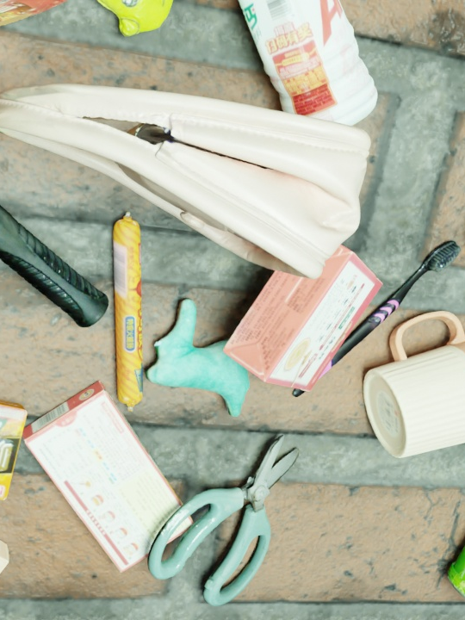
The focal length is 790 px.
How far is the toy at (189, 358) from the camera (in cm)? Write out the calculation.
Edges: (154, 344), (249, 384)
Actual size ≈ 8.5 cm
Size in pixels = √((249 − 154)² + (384 − 344)²) = 103 px
Distance = focal length × actual size ÷ size in pixels = 790 × 8.5 ÷ 103 = 65.2 cm
